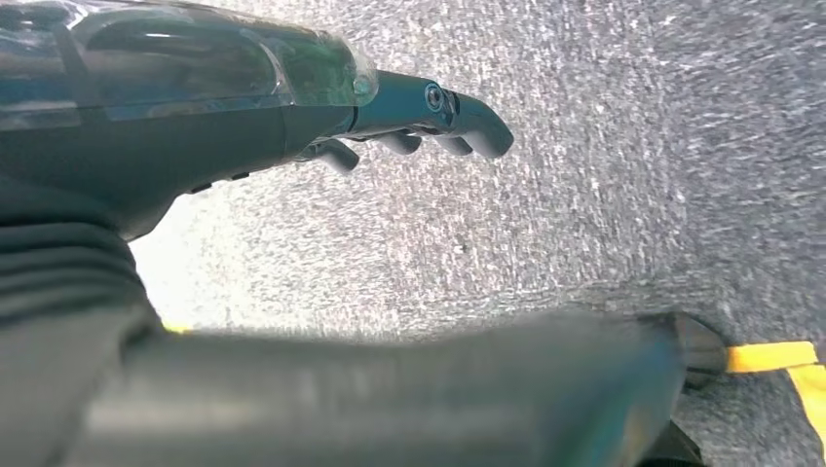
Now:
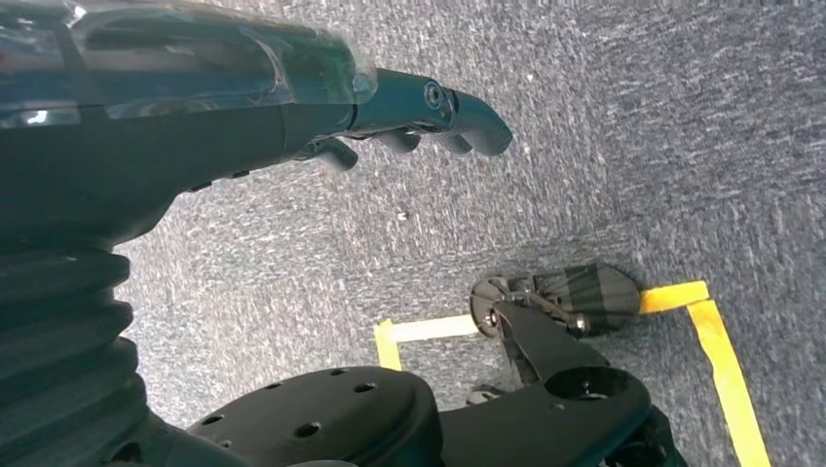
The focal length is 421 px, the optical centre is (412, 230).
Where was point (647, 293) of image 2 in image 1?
[735, 350]
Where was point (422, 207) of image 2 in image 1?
[480, 241]
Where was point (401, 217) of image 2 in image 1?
[458, 250]
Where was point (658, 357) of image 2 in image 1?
[751, 425]
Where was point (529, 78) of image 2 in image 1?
[599, 109]
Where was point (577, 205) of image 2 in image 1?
[651, 247]
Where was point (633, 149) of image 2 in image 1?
[720, 187]
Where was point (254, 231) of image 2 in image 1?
[311, 256]
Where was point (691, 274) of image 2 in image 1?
[793, 333]
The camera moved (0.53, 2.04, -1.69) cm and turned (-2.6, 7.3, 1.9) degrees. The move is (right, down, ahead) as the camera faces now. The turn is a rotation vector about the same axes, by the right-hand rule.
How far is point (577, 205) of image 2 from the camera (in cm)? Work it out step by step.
Same point in image 1: (651, 247)
Lens distortion: small
With the camera's turn undone = (651, 247) rotated by (2.6, -7.3, -1.9) degrees = (585, 221)
Parallax in y = 221 - 205 = 16 px
Pixels from centre = 221 - 230 = -9 px
Depth = (focal length * move down - pixels from centre * move ahead) / parallax = (421 * 2.04 - (-9) * (-1.69)) / 16 = (858.84 - 15.21) / 16 = 843.63 / 16 = 52.7 cm
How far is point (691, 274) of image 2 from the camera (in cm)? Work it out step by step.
Same point in image 1: (793, 333)
Lens distortion: small
With the camera's turn undone = (793, 333) rotated by (2.6, -7.3, -1.9) degrees = (705, 294)
Parallax in y = 294 - 274 = 20 px
Pixels from centre = 294 - 230 = 64 px
Depth = (focal length * move down - pixels from centre * move ahead) / parallax = (421 * 2.04 - 64 * (-1.69)) / 20 = (858.84 - (-108.16)) / 20 = 967 / 20 = 48.4 cm
